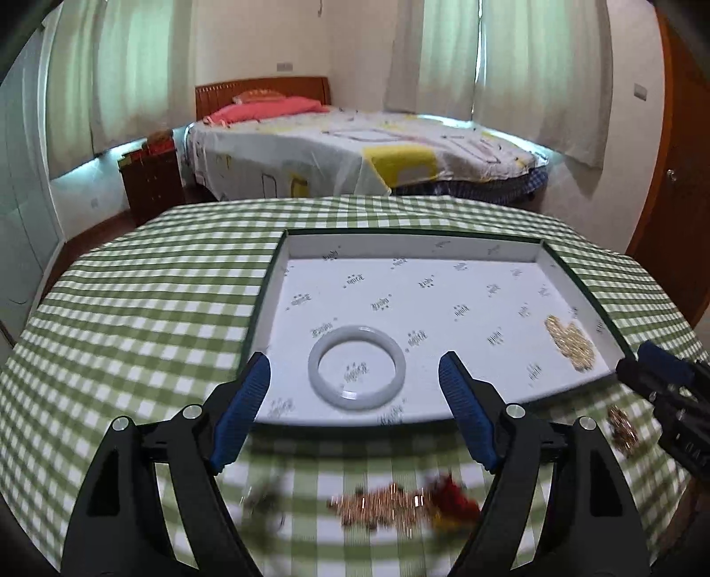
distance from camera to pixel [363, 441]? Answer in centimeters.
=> 15.0 cm
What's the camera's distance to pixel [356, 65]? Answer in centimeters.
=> 192.5 cm
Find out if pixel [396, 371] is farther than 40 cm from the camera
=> no
